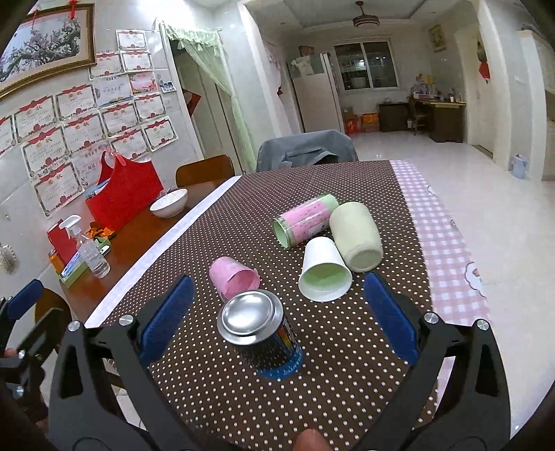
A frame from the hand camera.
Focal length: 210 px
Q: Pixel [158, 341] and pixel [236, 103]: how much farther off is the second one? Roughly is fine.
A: Roughly 83 inches
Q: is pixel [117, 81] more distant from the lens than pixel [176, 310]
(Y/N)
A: Y
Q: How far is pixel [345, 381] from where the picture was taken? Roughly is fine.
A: Roughly 7 inches
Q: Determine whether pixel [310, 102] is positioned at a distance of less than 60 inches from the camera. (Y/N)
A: N
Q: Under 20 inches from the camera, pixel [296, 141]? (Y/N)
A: N
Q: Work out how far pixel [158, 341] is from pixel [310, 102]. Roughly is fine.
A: Roughly 156 inches
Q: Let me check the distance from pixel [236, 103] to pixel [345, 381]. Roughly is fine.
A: Roughly 100 inches
